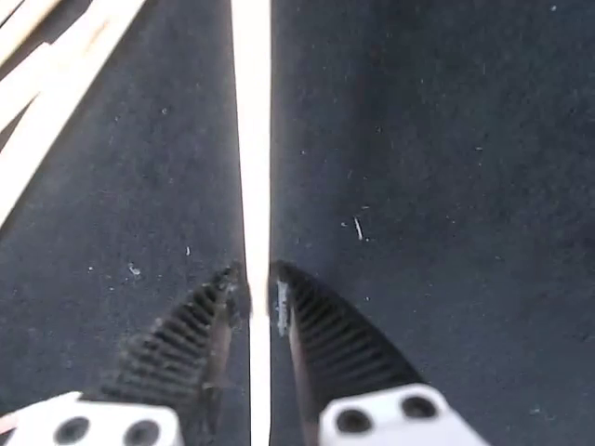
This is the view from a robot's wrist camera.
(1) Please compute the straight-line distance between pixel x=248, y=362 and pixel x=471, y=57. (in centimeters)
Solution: Straight line: 14.4 centimeters.
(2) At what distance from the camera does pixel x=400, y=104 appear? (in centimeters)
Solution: 14.0 centimeters from the camera.
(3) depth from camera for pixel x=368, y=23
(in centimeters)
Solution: It's about 13.0 centimeters away.
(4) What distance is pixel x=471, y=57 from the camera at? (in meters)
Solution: Around 0.135 meters.
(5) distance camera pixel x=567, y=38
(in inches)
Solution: Maybe 5.2 inches.
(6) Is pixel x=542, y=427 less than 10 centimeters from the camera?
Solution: No
